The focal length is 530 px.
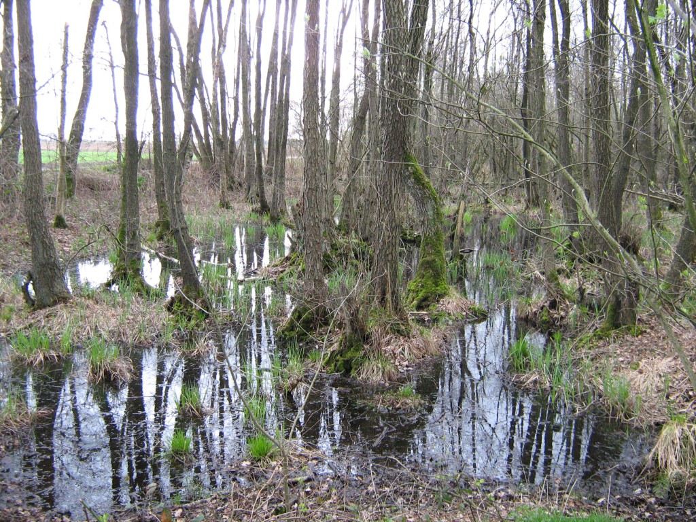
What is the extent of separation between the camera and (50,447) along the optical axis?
16.7ft

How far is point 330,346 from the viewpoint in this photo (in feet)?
25.3

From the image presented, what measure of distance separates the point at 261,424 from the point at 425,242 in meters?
4.96

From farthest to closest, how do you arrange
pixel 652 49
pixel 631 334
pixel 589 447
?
pixel 631 334
pixel 589 447
pixel 652 49

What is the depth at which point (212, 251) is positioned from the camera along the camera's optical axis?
1459 cm

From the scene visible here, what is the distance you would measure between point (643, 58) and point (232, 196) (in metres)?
19.6

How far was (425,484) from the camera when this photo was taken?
14.5ft

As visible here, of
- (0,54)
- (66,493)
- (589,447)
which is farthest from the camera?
(0,54)

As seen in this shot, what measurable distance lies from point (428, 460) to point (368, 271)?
3.59 m

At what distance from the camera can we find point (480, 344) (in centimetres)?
827

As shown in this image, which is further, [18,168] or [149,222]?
[149,222]

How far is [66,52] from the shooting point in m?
12.9

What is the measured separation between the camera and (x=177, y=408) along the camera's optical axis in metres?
5.80

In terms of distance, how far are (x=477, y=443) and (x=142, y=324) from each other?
532 centimetres

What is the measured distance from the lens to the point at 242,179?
1035 inches

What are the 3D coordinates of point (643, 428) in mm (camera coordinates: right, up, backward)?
(3027, -1717, -5473)

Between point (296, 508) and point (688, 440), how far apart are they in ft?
11.2

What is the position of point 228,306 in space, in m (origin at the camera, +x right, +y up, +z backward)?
(-2.08, -0.79, -9.27)

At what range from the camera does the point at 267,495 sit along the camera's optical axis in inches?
167

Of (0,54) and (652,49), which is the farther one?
(0,54)

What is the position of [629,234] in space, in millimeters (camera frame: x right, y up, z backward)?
(5507, 512, -10438)

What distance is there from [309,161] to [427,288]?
3209 mm
